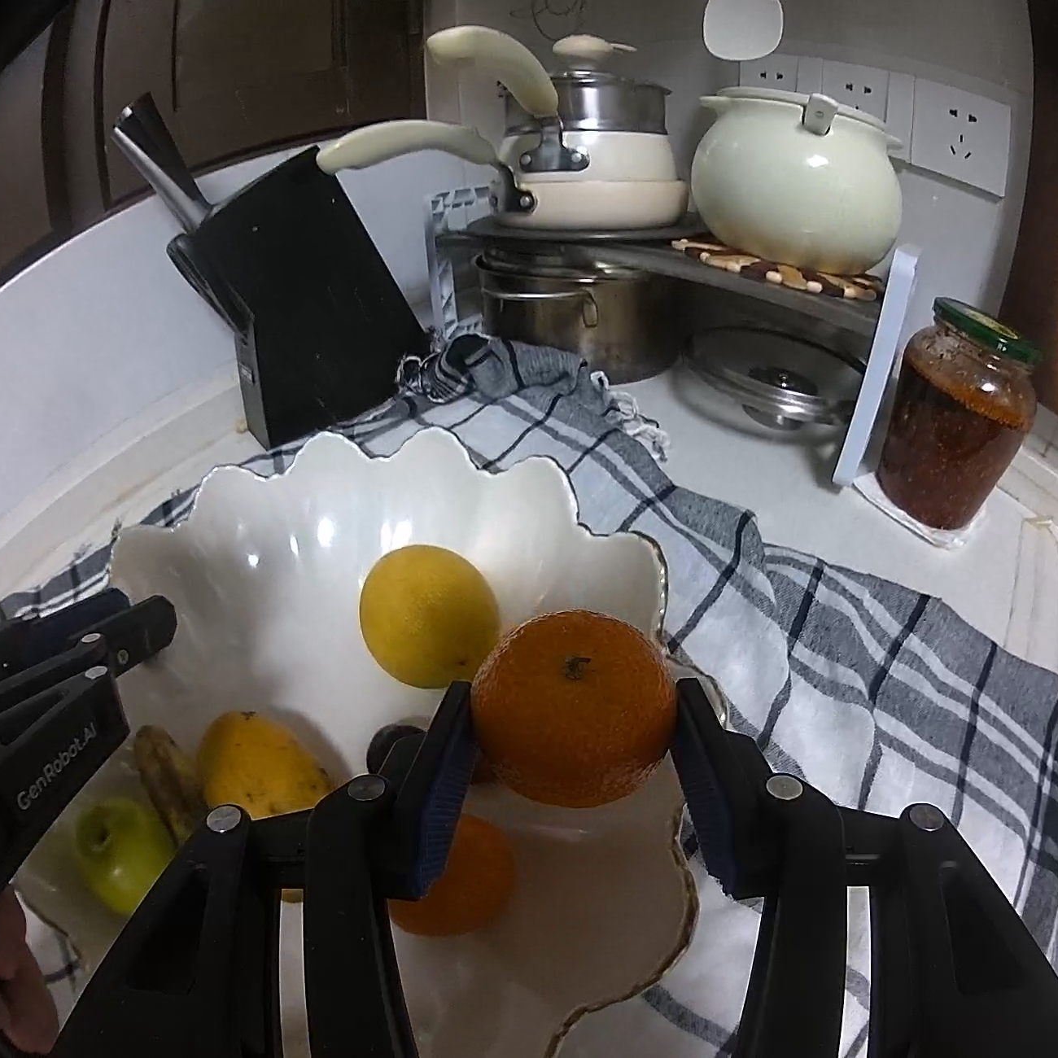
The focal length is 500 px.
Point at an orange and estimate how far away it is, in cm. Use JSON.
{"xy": [572, 703], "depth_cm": 9.6}
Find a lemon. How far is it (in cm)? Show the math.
Pixel: (427, 611)
Opposite edges: (428, 545), (428, 688)
Apparent size = 688 - 545 = 143 px
Physical size ≈ 5.5 cm
Distance = focal length · physical size / apparent size = 500 · 5.5 / 143 = 19.2 cm
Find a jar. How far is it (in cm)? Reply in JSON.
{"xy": [965, 395], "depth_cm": 22.1}
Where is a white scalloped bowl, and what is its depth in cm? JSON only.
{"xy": [269, 560], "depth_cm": 22.8}
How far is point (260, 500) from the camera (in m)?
0.224
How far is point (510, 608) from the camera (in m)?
0.218
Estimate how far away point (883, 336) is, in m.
0.219
